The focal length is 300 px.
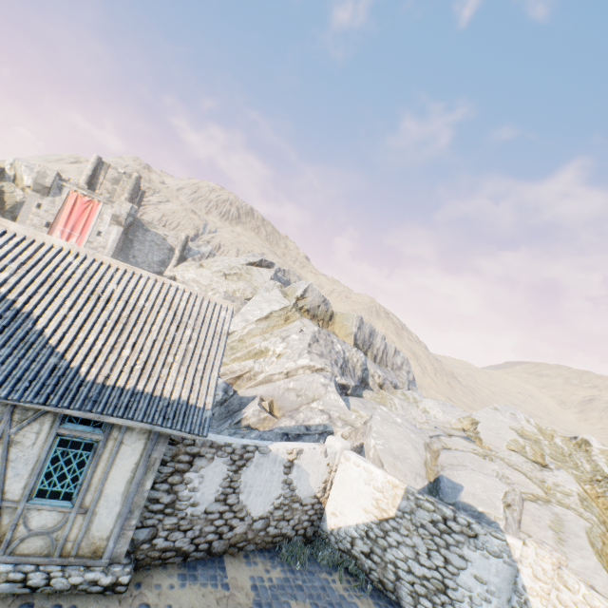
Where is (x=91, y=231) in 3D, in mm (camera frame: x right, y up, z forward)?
(-23834, 8158, 34125)

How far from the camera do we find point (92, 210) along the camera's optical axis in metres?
34.1

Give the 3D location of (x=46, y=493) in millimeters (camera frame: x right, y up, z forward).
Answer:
(-4995, -3670, 5887)

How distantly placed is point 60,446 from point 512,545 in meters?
10.9

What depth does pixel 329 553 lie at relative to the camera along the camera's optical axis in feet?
30.7

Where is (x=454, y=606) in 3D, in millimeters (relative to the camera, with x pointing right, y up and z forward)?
(3997, -8032, 8070)

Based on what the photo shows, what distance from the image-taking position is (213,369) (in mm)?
7707

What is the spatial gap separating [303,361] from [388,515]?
1103 centimetres

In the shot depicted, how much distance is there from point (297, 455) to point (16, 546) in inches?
251

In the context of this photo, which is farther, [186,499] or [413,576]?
[413,576]

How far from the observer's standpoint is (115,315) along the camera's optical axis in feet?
23.6

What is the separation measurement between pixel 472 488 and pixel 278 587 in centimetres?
672

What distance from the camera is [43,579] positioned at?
18.8ft

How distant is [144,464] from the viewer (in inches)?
256

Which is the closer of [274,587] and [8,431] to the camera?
[8,431]

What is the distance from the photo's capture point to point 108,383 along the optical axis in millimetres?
6289

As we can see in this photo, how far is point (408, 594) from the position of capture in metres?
8.57

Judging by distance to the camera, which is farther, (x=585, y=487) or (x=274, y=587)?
(x=585, y=487)

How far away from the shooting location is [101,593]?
609cm

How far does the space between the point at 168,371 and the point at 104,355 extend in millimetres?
1354

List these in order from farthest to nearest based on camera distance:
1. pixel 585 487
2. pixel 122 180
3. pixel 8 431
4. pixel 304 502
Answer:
1. pixel 122 180
2. pixel 585 487
3. pixel 304 502
4. pixel 8 431

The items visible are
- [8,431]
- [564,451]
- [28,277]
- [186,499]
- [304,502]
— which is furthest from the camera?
[564,451]

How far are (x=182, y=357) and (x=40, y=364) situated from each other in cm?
265
